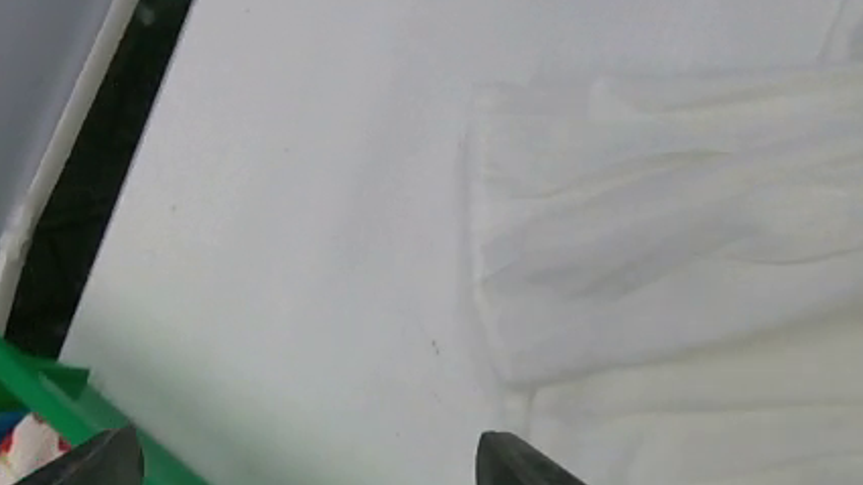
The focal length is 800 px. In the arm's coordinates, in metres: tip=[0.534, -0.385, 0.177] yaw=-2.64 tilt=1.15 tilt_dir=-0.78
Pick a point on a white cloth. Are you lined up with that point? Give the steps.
White cloth: pixel (729, 260)
Where the gripper would land if lowered straight down: (559, 468)
Offset right in the picture ≈ 0.061 m
Offset up in the picture ≈ 0.065 m
Picture right, in the arm's axes = (cos(yaw), sin(yaw)) = (cos(-2.64), sin(-2.64)) = (-0.877, -0.481)
Picture up, in the arm's axes = (-sin(yaw), cos(yaw)) = (0.481, -0.877)
Move = offset right * picture right + offset up * picture up = 0.061 * (-0.877, -0.481) + 0.065 * (0.481, -0.877) = (-0.022, -0.086) m
Target = tip + move = (0.534, -0.385) + (-0.022, -0.086) = (0.512, -0.471) m
Distance to move = sqrt((-0.022)^2 + (-0.086)^2) = 0.089 m
Lined up (within 0.02 m)? 0.089 >= 0.02, so no
